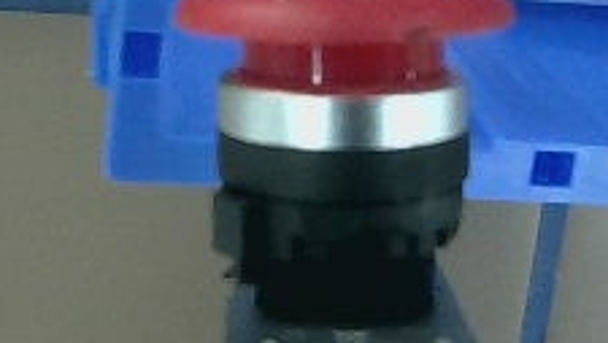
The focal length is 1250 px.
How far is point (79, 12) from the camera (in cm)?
38.3
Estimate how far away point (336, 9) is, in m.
0.14
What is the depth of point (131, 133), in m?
0.27
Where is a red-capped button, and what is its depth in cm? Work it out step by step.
Location: (320, 28)
Edges: (190, 31), (487, 31)
Size in pixels = 487 - 190 = 297 px
Real size ~ 3.5 cm
Depth = focal length * real size / size in pixels = 1250 * 3.5 / 297 = 14.7 cm
